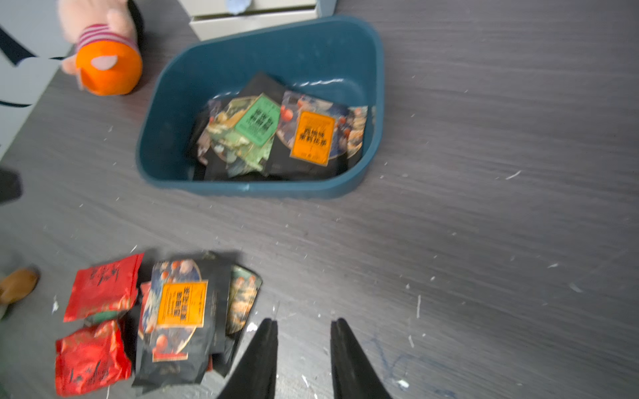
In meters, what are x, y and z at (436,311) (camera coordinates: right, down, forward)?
(0.103, 0.084, 0.182)

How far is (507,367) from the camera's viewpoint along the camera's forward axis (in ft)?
0.529

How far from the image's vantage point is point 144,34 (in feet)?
1.354

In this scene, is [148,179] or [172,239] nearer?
[148,179]

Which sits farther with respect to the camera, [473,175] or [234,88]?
[234,88]

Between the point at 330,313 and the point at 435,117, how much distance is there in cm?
20.6

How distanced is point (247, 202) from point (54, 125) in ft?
1.469

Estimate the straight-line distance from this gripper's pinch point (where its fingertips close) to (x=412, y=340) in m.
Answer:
0.130

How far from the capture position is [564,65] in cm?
20.9

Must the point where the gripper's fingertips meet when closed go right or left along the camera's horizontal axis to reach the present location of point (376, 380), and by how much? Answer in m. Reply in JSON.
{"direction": "right", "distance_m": 0.018}

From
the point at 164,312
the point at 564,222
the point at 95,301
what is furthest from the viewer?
the point at 95,301

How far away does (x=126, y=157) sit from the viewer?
332 millimetres

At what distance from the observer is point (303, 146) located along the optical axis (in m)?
0.213

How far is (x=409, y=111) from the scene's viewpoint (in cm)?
23.5

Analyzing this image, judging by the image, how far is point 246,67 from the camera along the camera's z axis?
271 millimetres

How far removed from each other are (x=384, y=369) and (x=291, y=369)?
0.259ft

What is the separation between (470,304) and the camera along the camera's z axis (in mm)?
177

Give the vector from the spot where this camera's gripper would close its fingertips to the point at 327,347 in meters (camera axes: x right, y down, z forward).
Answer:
(0.014, 0.069, 0.099)

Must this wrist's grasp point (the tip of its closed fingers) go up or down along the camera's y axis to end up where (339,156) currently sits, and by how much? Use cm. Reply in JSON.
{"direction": "up", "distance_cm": 9.1}

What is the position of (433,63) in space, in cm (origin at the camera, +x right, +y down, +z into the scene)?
(13.4, -14.0, 24.4)

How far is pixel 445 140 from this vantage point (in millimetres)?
217

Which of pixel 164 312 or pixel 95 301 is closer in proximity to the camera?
pixel 164 312

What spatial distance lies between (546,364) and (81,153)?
60.8cm

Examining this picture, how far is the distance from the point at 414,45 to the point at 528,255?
22.8cm

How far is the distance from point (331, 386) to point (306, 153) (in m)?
0.189

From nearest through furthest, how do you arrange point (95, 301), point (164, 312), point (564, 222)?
point (564, 222) → point (164, 312) → point (95, 301)

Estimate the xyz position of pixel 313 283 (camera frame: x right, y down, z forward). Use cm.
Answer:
(0.3, 7.3, 21.3)
